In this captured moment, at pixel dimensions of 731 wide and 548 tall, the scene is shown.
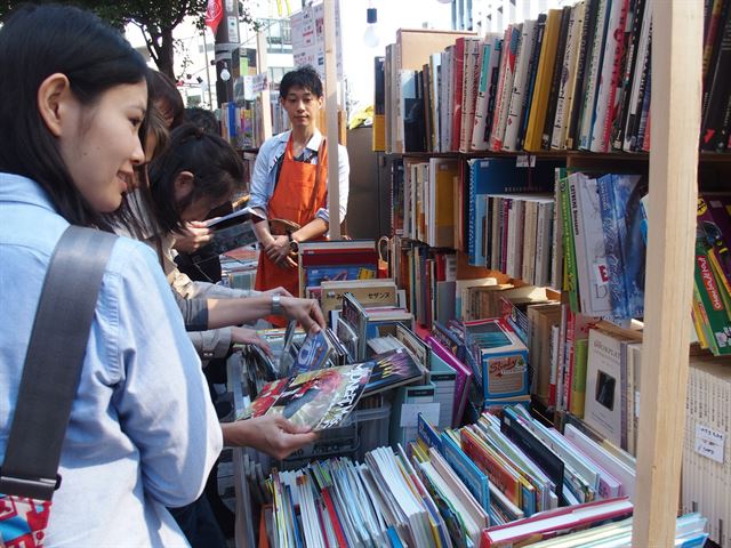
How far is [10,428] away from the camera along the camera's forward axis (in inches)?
27.4

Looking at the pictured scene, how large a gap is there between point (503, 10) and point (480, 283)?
1327 millimetres

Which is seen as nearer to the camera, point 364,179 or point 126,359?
point 126,359

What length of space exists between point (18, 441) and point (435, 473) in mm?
954

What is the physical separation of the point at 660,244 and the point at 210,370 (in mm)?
2075

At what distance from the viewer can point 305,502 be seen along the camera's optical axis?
1426 millimetres

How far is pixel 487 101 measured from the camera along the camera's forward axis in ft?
7.51

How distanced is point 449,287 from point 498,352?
105 cm

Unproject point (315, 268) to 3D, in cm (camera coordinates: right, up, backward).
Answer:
(-24, 2, -292)

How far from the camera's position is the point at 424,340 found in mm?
1969

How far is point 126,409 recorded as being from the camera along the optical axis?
2.47 feet

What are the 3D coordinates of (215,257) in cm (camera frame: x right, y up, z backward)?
(-80, 9, -325)

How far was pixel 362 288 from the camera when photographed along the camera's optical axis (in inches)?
95.3

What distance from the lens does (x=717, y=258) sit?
54.6 inches

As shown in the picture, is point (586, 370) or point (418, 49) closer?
point (586, 370)

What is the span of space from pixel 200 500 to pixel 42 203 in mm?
1190

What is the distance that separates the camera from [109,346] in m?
0.71

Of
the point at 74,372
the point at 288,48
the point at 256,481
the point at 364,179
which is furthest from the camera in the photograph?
the point at 288,48

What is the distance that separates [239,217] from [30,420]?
1.97 metres

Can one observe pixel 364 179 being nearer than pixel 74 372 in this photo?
No

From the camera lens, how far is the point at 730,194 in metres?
1.46

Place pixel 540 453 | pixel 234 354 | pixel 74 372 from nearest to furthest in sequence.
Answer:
1. pixel 74 372
2. pixel 540 453
3. pixel 234 354

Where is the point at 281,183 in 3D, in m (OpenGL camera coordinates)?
(-0.48, 0.52, -3.48)
